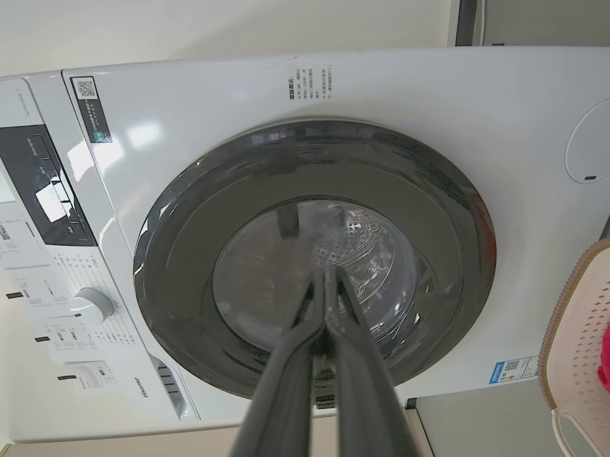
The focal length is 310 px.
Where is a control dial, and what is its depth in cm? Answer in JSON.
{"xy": [92, 305], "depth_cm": 41.2}
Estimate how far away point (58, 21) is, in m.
0.53
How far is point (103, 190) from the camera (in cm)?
34.8
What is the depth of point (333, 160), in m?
0.30
